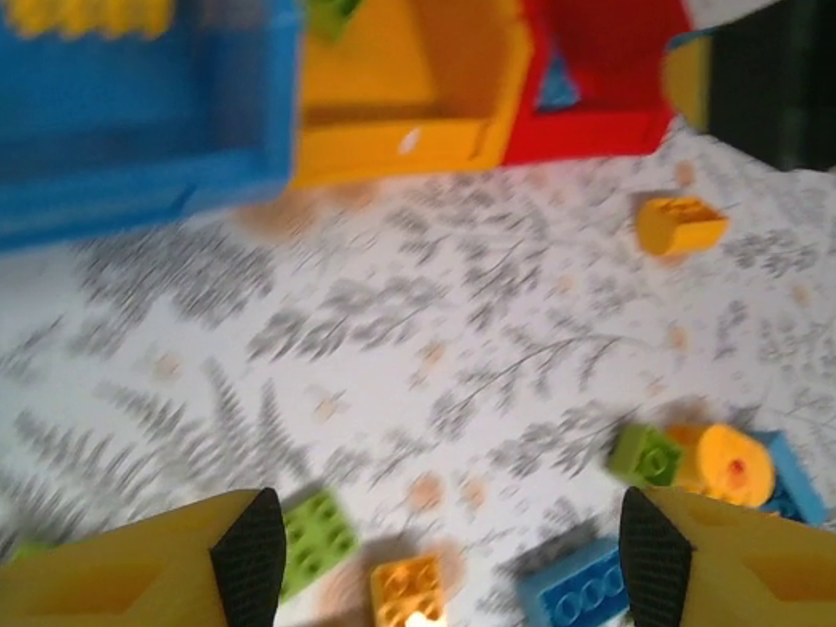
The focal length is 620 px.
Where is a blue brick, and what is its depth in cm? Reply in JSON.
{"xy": [574, 594], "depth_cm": 31.0}
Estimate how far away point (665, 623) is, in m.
0.08
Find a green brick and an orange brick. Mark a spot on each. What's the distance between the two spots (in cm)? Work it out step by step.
Green brick: at (315, 535), depth ≈ 27.3 cm
Orange brick: at (410, 608), depth ≈ 27.6 cm
Gap in the image plane ≈ 5.4 cm
Depth gap = 27.6 − 27.3 = 0.3 cm
Distance = √(gap in the image plane² + depth gap²) = √(5.4² + 0.3²) = 5.4 cm
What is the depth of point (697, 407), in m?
0.40
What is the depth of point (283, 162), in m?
0.24
